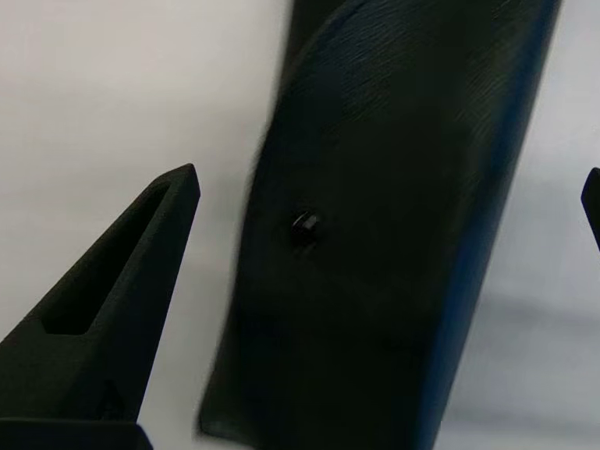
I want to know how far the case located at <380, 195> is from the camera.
approx. 0.142m
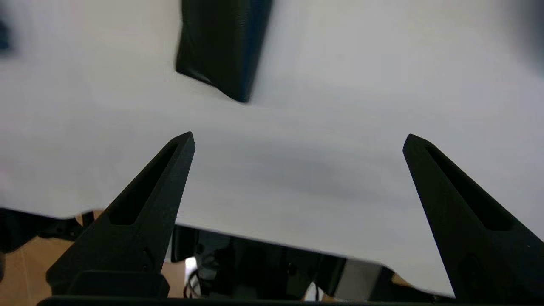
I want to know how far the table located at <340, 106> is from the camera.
approx. 0.285m
